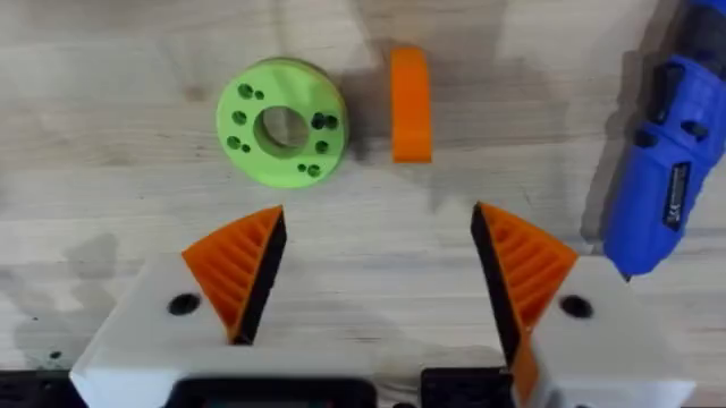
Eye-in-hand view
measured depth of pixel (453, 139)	11.6 in.
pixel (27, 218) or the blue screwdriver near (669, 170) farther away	Pixel (27, 218).
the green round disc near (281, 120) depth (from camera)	11.4 in.
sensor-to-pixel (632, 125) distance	11.2 in.
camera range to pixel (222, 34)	10.4 in.
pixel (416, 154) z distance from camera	8.2 in.
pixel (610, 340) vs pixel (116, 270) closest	Pixel (610, 340).
